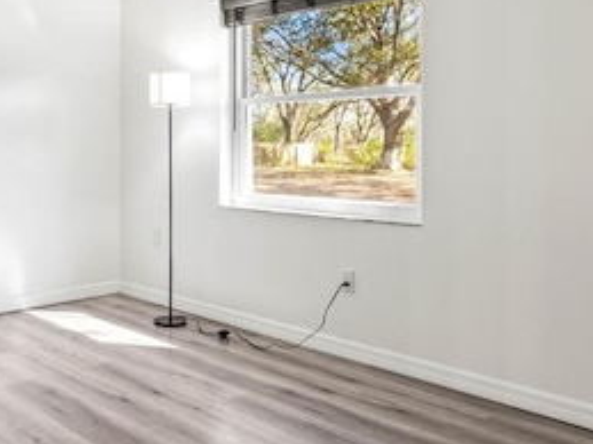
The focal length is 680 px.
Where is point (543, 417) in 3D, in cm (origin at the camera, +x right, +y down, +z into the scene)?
(95, 77, 308)

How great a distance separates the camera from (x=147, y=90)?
4.64 metres

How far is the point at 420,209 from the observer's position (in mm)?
3472

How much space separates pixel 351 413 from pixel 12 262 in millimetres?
2493

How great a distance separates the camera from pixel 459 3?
318 cm

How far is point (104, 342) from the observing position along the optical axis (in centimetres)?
376

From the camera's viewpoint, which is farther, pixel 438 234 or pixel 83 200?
pixel 83 200

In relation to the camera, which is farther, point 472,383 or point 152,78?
point 152,78

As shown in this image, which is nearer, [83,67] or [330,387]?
[330,387]

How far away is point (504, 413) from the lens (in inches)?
122

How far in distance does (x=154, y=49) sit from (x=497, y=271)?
8.82 ft

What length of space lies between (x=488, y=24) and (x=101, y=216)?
2.93m

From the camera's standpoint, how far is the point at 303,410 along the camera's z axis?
299 cm

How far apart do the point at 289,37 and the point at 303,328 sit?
5.45 feet

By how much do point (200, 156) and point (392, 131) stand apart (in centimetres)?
132

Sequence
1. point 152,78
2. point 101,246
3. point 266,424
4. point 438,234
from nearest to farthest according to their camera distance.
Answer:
point 266,424 → point 438,234 → point 152,78 → point 101,246

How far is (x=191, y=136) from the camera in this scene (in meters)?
4.36

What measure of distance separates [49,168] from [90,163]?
34cm

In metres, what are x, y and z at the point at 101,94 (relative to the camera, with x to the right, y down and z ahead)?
(-1.42, -0.92, 4.72)

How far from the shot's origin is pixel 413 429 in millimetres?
2866

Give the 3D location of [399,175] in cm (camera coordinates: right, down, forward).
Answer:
(49, -25, 360)

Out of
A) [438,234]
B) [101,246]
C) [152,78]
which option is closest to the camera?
[438,234]

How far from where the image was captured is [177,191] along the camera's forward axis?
4.49 metres
